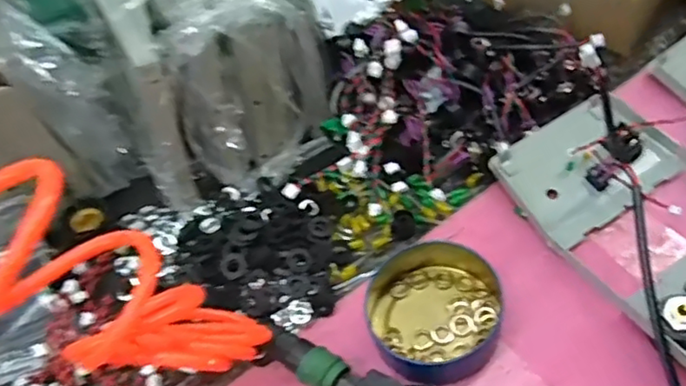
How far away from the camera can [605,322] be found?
418 millimetres

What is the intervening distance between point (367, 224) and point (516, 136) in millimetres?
159

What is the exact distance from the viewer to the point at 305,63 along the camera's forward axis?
1.598 feet

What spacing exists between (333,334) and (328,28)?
290 mm

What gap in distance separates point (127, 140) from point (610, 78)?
45.1 centimetres

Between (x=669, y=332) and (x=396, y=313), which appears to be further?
(x=396, y=313)

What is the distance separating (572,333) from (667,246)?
0.12 metres

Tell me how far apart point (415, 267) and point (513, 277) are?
7.7cm

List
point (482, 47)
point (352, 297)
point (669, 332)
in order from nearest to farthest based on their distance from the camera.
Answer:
point (669, 332)
point (352, 297)
point (482, 47)

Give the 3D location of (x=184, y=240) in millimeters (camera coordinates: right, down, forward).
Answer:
(-123, 39, 519)

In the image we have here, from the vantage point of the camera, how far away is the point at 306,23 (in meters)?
0.47

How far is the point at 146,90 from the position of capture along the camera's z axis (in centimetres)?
45.1

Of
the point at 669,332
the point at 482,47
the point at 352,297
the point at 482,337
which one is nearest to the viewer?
the point at 669,332

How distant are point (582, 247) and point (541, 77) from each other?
0.617 feet

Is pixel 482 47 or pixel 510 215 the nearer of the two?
pixel 510 215

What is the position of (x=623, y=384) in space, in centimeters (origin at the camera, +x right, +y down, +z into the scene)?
(19.2, 13.1, 38.6)

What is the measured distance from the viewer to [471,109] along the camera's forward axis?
0.56 m

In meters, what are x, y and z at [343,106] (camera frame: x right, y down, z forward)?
(0.003, -0.072, 0.531)

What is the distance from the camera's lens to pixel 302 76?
1.623 feet

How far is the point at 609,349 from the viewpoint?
404mm

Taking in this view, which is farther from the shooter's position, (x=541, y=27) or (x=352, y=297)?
(x=541, y=27)

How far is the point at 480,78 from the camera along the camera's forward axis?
544 mm

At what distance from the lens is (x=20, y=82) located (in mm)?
477
